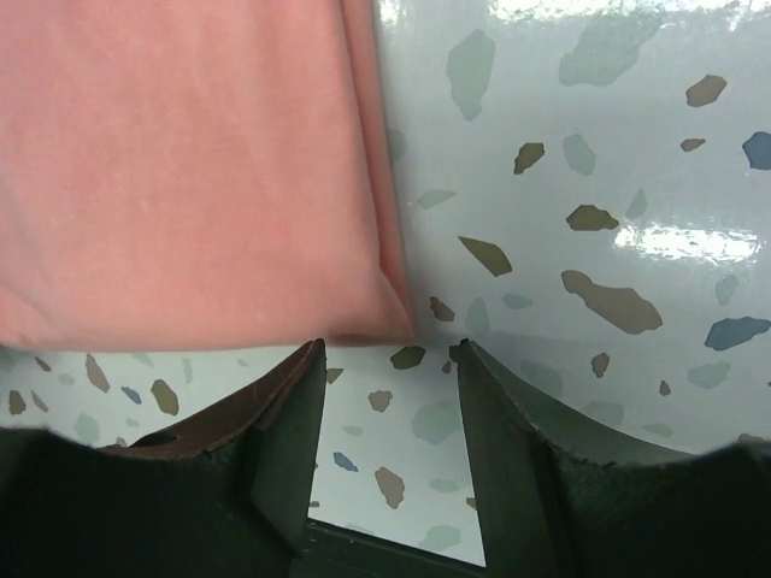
lateral gap to the pink cloth at <196, 195> ... 7 cm to the left
